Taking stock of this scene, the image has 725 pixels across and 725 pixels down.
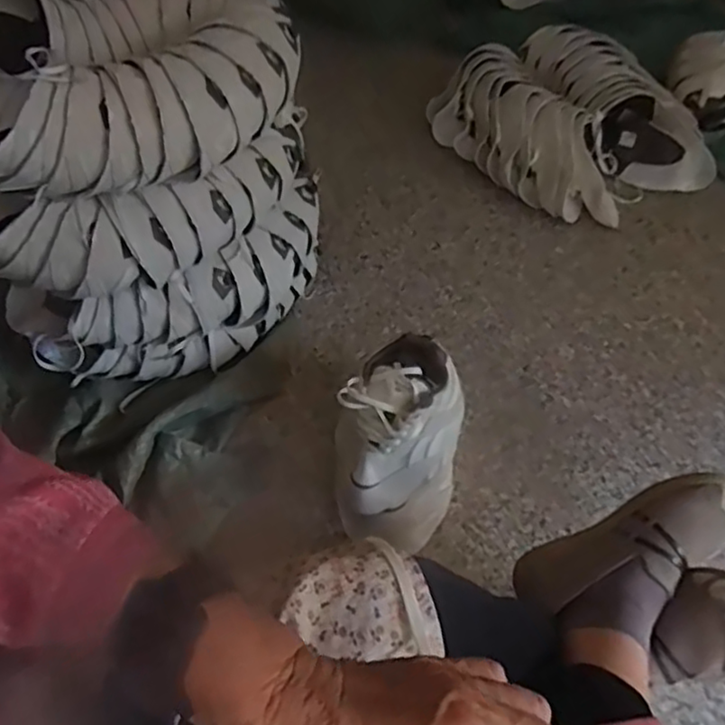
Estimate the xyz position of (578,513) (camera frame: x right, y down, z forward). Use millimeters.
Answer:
(279, 192, 877)

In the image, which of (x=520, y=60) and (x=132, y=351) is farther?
(x=520, y=60)

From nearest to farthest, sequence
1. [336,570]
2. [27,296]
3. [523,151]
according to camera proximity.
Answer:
[336,570] → [27,296] → [523,151]

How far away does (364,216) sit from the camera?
3.844ft

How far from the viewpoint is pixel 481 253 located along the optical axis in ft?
3.72

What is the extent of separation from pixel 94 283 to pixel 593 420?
715 millimetres

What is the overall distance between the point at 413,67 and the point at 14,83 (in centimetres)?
90.8

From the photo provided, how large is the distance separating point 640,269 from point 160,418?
0.83m

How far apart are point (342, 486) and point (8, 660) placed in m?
0.52

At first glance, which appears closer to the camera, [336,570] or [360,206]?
[336,570]

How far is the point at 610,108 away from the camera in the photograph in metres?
1.20

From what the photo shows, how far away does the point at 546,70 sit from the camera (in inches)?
50.09

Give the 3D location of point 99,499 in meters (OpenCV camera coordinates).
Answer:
(-0.132, 0.067, 0.313)

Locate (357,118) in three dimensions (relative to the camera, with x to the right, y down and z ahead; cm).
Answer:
(-1.1, -53.0, 131.5)

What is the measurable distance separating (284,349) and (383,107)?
64.4 cm

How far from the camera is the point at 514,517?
2.872 ft

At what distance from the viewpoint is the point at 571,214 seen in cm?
114.0

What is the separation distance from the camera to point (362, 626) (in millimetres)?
405

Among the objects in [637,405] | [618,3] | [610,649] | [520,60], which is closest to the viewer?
[610,649]

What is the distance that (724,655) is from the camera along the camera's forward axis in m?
0.65

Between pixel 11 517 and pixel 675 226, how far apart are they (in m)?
1.19

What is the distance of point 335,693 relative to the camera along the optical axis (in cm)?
28.3

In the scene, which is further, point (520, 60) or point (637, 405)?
point (520, 60)
